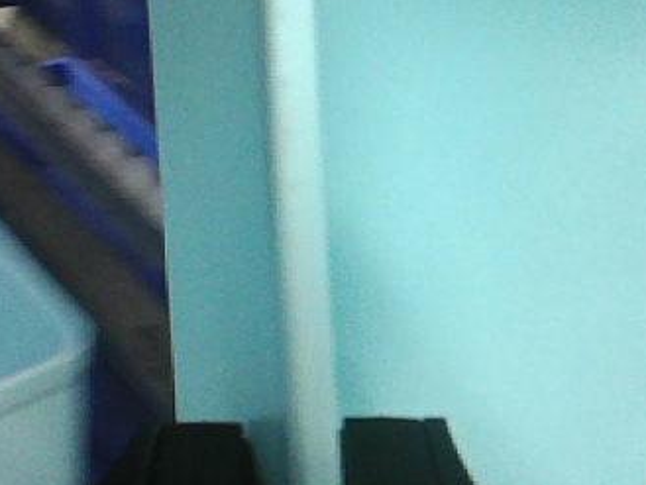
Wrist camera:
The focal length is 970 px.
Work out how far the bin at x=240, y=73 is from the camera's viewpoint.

Approx. 11.6 centimeters

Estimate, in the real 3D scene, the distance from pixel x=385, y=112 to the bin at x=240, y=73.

Approx. 8.3 centimeters

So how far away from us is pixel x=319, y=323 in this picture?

Approx. 10.3 centimeters

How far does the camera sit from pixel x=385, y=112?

Approx. 19.5 centimeters

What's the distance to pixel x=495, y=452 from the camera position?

Approx. 20.0 centimeters

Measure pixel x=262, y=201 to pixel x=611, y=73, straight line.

Approx. 12.6 centimeters

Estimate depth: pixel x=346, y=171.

Approx. 19.1 centimeters

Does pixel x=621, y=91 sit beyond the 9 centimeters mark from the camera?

Yes

